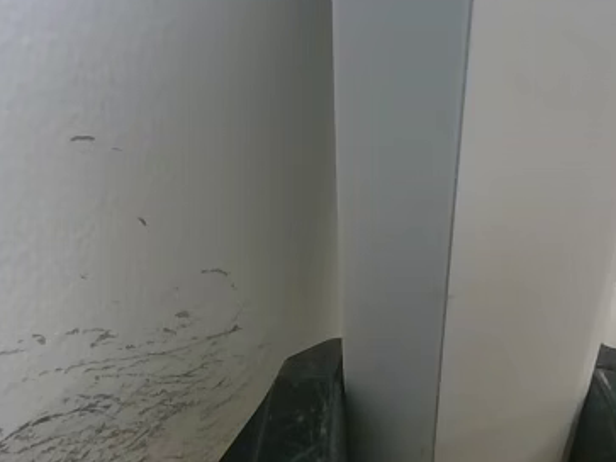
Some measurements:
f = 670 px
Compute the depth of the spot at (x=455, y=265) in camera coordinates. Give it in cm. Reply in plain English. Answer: The spot at (x=455, y=265) lies at roughly 6.2 centimeters from the camera.
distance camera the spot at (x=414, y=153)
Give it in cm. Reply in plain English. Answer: The spot at (x=414, y=153) has a depth from the camera of 6.1 centimeters.
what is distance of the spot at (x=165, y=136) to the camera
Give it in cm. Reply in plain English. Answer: Relative to the camera, the spot at (x=165, y=136) sits at a depth of 11.4 centimeters.
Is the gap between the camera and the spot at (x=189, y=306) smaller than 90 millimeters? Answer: No
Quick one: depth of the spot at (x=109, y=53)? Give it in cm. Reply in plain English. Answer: Measured from the camera, the spot at (x=109, y=53) is 10.4 centimeters away.
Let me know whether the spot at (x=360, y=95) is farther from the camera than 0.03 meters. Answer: Yes
